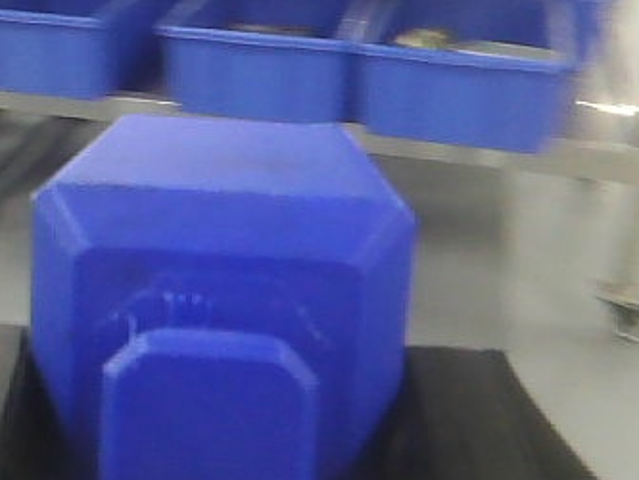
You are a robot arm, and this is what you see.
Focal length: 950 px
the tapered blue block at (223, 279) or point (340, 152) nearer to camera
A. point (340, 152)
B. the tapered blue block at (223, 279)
B. the tapered blue block at (223, 279)
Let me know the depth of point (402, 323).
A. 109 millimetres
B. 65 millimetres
A. 109 millimetres
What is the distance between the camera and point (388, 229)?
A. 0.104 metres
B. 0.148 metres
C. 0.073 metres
A. 0.104 metres
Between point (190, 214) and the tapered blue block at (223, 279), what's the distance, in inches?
0.3 inches
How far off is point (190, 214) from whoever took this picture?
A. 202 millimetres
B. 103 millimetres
B. 103 millimetres
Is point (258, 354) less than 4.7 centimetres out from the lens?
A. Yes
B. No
B. No
